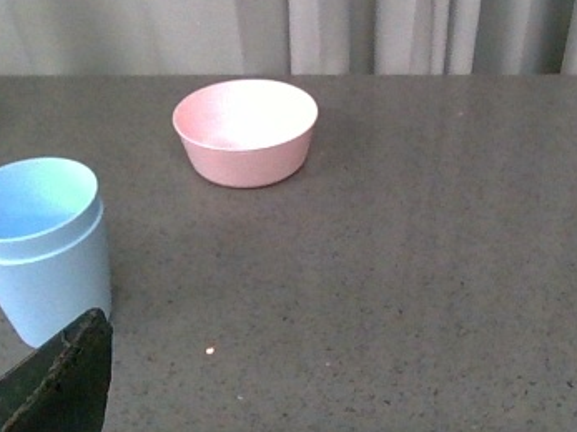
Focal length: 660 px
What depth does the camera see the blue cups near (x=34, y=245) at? The blue cups near (x=34, y=245) sit about 0.346 m away.
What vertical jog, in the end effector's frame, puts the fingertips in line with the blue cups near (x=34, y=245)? The TCP, moving up or down in the end effector's frame to center on the blue cups near (x=34, y=245), needs to go 0.135 m down.
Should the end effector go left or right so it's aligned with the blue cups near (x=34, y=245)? Should be left.
